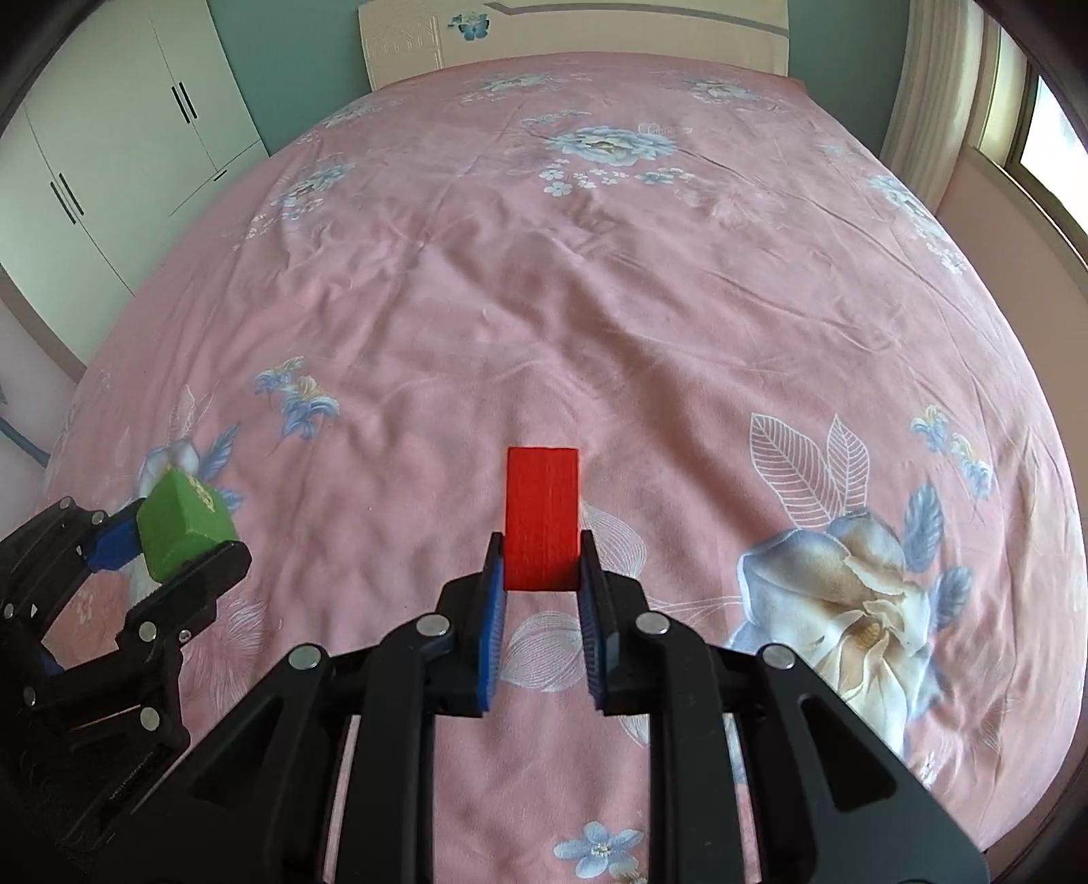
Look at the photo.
Estimate the actual length of the red block at pixel (542, 477).
3.9 cm.
Is it the green toy brick at pixel (198, 514) or the pink floral bed cover at pixel (655, 265) that's closer to the camera?
The green toy brick.
Before I do anything, I need to know how wide the red block at pixel (542, 477) is.
1.9 cm.
What distance separates the red block at pixel (542, 477) from the camera?
11.5 cm.
